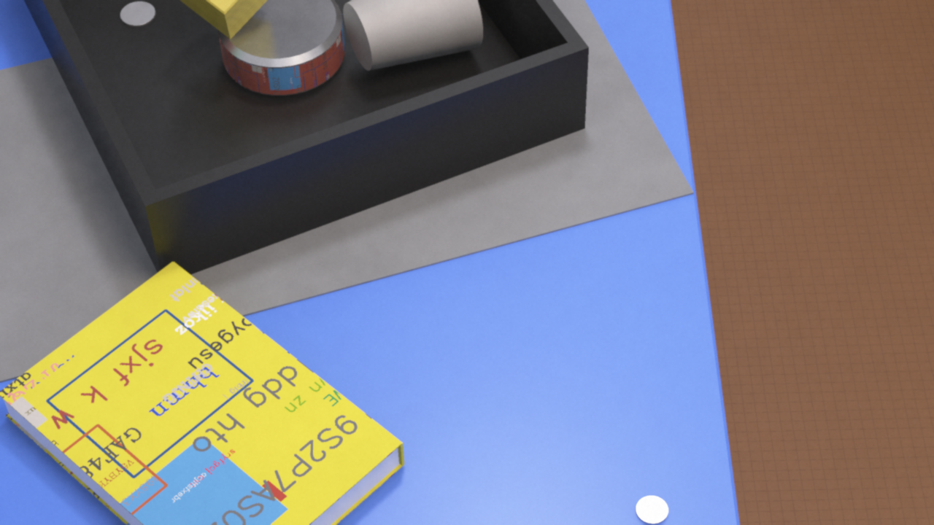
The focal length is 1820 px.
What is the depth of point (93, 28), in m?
1.287
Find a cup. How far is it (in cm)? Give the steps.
Position in the image: (411, 29)
Opposite edges: (348, 35), (482, 35)
Apparent size = 482 - 348 = 134 px
True size ≈ 9.1 cm
Distance = focal length × true size / apparent size = 1820 × 9.1 / 134 = 123.6 cm
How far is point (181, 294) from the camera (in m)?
1.107
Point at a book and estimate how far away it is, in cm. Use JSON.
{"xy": [198, 417], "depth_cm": 104.9}
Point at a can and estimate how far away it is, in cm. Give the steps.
Position in the image: (286, 47)
Opposite edges: (221, 47), (344, 47)
Apparent size = 344 - 221 = 123 px
True size ≈ 8.3 cm
Distance = focal length × true size / apparent size = 1820 × 8.3 / 123 = 122.8 cm
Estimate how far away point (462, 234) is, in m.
1.164
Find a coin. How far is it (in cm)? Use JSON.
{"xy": [651, 510], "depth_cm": 103.1}
